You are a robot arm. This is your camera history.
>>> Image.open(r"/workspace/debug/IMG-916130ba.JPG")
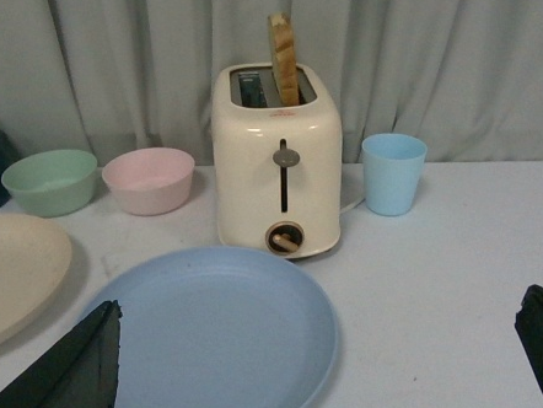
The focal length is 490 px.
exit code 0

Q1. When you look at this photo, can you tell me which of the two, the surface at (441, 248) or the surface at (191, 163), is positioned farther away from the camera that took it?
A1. The surface at (191, 163)

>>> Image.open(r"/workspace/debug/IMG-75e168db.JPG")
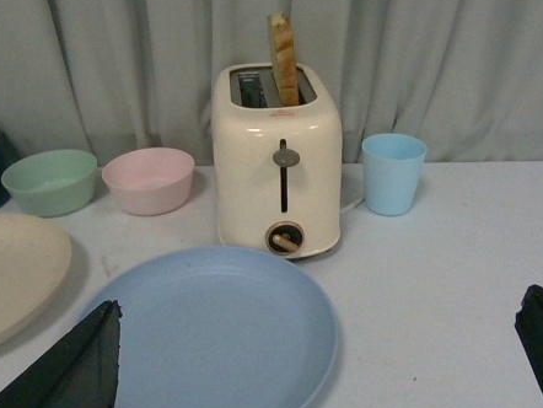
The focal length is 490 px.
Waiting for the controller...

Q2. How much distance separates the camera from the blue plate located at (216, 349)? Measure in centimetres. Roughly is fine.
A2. About 42 centimetres

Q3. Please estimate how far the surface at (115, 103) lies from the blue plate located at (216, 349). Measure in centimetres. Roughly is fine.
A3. About 39 centimetres

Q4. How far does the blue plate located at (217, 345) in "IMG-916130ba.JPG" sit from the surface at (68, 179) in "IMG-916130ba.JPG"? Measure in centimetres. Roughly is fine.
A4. About 37 centimetres

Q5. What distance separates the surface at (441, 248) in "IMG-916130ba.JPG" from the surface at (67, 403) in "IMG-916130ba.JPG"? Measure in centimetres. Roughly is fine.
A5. About 52 centimetres

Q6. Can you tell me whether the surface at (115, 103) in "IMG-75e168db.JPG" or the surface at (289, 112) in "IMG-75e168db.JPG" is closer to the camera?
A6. The surface at (289, 112) in "IMG-75e168db.JPG"

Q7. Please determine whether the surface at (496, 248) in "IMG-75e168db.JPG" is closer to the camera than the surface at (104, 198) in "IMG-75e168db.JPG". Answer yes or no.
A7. Yes

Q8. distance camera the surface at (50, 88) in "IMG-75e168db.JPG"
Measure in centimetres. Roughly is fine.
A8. About 64 centimetres

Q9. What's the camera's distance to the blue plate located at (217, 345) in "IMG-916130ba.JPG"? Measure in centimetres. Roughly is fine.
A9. About 42 centimetres

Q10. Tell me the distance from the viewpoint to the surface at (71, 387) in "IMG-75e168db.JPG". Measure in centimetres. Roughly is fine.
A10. About 8 centimetres

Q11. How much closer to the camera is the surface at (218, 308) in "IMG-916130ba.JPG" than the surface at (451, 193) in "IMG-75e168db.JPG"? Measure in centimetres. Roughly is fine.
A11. 19 centimetres

